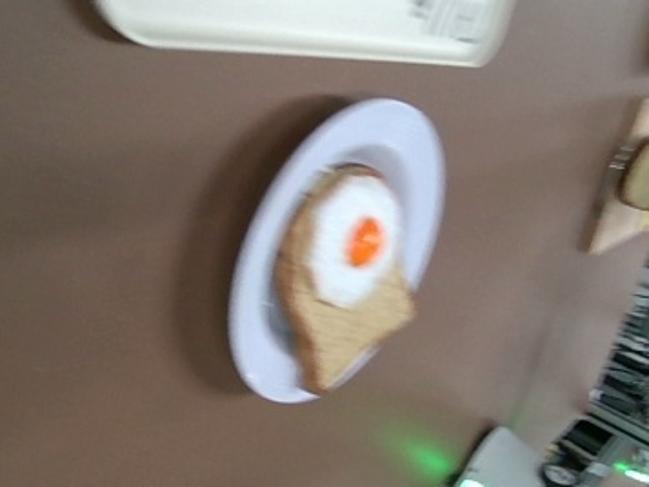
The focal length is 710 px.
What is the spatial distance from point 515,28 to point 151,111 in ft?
1.267

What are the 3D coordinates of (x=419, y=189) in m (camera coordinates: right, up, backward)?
(0.070, 0.039, -0.529)

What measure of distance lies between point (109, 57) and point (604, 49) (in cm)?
65.7

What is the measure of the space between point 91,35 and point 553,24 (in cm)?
50.0

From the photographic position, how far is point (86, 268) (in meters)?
0.353

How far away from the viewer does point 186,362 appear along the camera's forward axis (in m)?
0.439

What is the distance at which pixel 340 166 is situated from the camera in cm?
46.8

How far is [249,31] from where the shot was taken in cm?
37.9

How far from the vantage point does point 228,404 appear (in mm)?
491

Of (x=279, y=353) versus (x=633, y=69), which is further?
(x=633, y=69)

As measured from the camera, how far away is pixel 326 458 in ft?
2.106

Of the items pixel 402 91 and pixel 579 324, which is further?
pixel 579 324

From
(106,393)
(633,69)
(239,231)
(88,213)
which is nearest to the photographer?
(88,213)

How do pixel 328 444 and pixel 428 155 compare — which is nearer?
pixel 428 155

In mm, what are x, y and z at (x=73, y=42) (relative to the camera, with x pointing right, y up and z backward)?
(-108, 86, -305)

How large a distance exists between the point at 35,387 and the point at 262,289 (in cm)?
14.2

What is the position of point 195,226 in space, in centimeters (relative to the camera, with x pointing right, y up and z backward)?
(-7.4, 0.9, -40.3)

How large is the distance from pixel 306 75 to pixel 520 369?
73.2cm

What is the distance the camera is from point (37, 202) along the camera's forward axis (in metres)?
0.318

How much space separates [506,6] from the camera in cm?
57.5

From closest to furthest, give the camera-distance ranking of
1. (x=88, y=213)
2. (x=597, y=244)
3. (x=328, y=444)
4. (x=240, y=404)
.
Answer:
(x=88, y=213) → (x=240, y=404) → (x=328, y=444) → (x=597, y=244)

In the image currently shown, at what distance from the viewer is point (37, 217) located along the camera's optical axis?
32.0 cm

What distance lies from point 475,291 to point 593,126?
0.906ft
